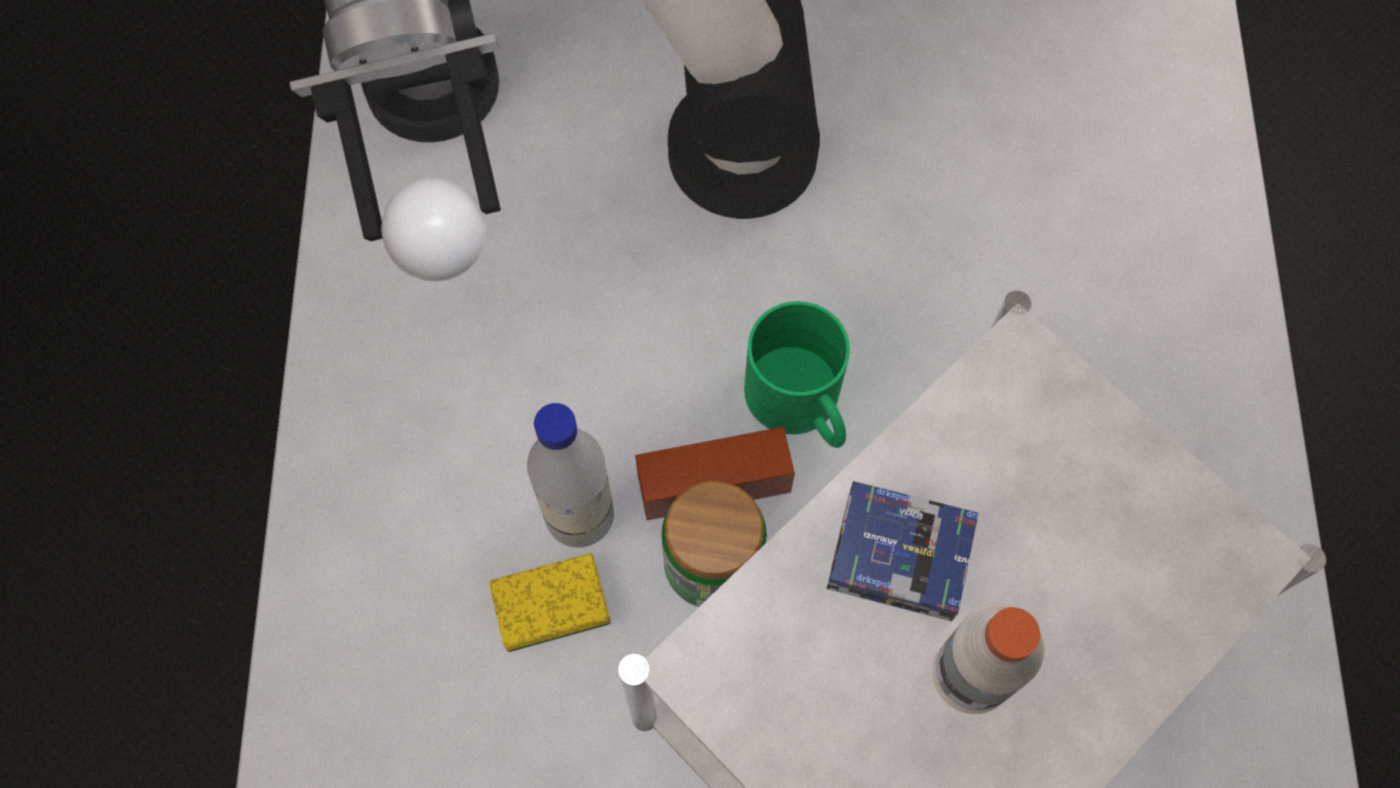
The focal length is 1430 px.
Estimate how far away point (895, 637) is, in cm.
97.0
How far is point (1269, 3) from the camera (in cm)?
228.3
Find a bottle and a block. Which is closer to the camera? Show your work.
Bottle: at (569, 478), depth ≈ 107.4 cm
Block: at (716, 461), depth ≈ 119.3 cm
Compare the depths: 107.4 < 119.3
Closer: bottle
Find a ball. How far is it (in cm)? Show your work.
Pixel: (433, 229)
Endpoints: (397, 192), (470, 266)
Span in pixels = √((470 - 397)² + (266 - 192)²) = 104 px
Physical span ≈ 6.4 cm
Distance = focal length · physical span / span in pixels = 1430 · 6.4 / 104 = 88.0 cm
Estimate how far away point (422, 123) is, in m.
1.334
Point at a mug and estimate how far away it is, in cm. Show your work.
Pixel: (797, 363)
Endpoints: (793, 434), (800, 301)
Span in pixels = √((800 - 793)² + (434 - 301)²) = 133 px
Physical span ≈ 11.6 cm
Distance = focal length · physical span / span in pixels = 1430 · 11.6 / 133 = 124.7 cm
